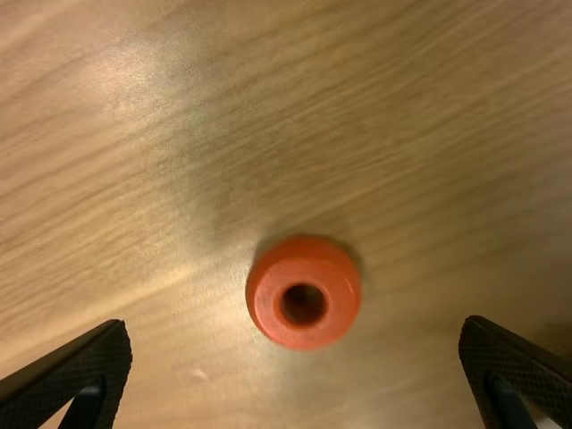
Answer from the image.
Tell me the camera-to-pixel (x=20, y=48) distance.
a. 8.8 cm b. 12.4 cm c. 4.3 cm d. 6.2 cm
b
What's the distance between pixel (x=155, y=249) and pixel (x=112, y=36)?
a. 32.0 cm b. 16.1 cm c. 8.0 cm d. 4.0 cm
c
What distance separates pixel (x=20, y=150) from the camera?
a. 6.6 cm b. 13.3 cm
b
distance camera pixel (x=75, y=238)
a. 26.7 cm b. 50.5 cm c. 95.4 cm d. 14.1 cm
d
